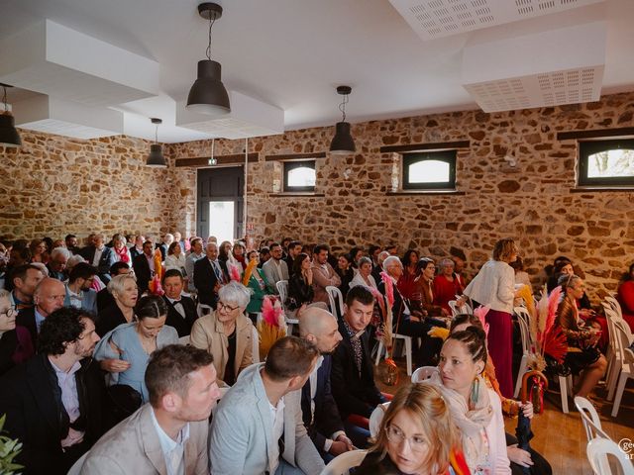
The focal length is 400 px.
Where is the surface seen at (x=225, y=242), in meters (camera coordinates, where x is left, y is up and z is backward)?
(1.48, -0.09, -6.50)

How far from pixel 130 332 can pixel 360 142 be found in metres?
5.65

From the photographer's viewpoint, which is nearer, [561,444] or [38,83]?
[561,444]

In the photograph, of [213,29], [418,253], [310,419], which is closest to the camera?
[310,419]

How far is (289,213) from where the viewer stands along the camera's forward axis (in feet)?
26.6

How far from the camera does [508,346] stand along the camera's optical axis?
3746mm

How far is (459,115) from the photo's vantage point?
6.23 metres

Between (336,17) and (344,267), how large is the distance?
3532mm

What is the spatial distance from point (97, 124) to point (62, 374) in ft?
17.6

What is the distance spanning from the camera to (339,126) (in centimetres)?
557

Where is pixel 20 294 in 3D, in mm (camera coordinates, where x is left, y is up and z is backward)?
(2230, -428, -3027)

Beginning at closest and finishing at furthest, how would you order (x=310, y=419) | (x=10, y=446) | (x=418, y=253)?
(x=10, y=446) → (x=310, y=419) → (x=418, y=253)

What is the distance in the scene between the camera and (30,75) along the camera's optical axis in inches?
148

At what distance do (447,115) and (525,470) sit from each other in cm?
541

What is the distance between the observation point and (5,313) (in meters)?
2.22

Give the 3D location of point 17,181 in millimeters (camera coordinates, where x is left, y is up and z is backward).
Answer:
(5332, 996, -7168)

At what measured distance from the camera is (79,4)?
3217 millimetres

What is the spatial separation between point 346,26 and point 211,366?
3.14 metres

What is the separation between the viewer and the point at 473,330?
7.05ft

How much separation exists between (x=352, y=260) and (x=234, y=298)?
4127 millimetres

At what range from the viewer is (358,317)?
8.79 ft

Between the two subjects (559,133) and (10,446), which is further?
(559,133)
